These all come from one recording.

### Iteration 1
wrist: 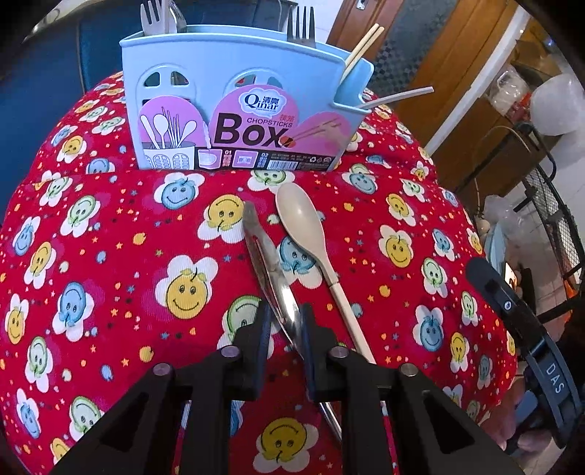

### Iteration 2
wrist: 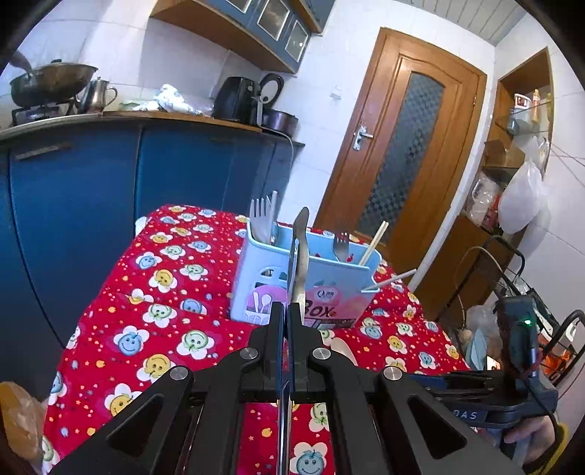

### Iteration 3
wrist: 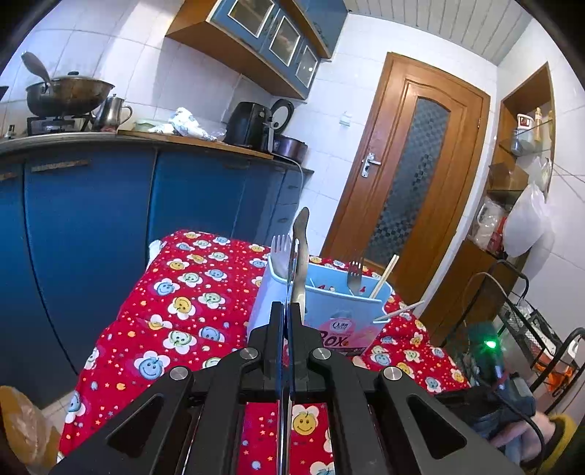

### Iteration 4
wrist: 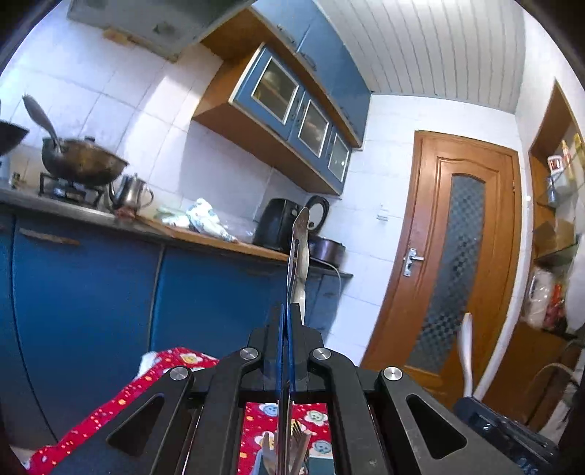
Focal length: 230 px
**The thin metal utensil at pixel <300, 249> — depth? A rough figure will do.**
0.14 m.

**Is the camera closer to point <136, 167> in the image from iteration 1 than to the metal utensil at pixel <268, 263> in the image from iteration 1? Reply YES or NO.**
NO.

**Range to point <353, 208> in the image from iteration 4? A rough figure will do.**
1.55 m.

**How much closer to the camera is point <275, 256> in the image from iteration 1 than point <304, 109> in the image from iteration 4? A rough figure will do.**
0.91 m.

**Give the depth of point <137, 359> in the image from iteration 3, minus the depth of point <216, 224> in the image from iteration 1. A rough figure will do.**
0.04 m.

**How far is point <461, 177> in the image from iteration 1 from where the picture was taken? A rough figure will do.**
0.93 m.

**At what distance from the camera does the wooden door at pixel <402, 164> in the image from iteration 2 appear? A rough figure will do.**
1.30 m.

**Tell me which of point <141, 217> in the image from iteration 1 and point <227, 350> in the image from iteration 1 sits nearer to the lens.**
Point <227, 350> in the image from iteration 1.

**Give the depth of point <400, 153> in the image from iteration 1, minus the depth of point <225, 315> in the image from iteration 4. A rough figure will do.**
-0.42 m.

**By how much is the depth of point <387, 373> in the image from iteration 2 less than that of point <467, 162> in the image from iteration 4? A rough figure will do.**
1.03 m.

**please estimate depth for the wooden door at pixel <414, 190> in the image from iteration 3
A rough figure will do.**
1.33 m.

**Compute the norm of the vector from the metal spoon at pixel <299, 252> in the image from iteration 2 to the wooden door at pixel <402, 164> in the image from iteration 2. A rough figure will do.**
1.51 m.

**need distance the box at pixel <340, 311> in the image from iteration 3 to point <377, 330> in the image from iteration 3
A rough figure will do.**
0.09 m.

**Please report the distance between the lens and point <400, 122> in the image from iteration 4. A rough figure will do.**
1.41 m.

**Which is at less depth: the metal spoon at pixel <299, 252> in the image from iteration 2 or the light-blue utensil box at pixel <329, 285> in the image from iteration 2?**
The metal spoon.

